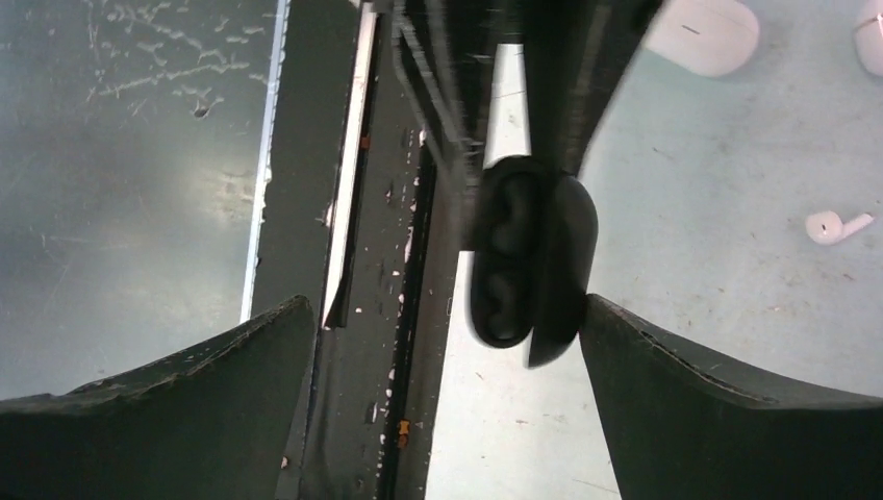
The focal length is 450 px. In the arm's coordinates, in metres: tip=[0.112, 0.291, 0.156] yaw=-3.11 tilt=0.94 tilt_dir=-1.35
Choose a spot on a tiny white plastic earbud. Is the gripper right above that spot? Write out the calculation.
Tiny white plastic earbud: at (829, 231)
Where the gripper would land: (505, 285)
Error right in the picture ≈ 0.175 m
Error up in the picture ≈ 0.028 m
Picture right, in the arm's axes = (cos(yaw), sin(yaw)) = (cos(-3.11), sin(-3.11)) = (-1.000, -0.032)
Picture up, in the arm's axes = (-sin(yaw), cos(yaw)) = (0.032, -1.000)
Move = error right × picture right + error up × picture up = 0.175 × (-1.000, -0.032) + 0.028 × (0.032, -1.000) = (-0.174, -0.034) m
Target = tip + move = (0.112, 0.291) + (-0.174, -0.034) = (-0.062, 0.257) m
Length of the move = √((-0.174)² + (-0.034)²) = 0.177 m
Lined up (within 0.02 m)? 0.177 ≥ 0.02, so no
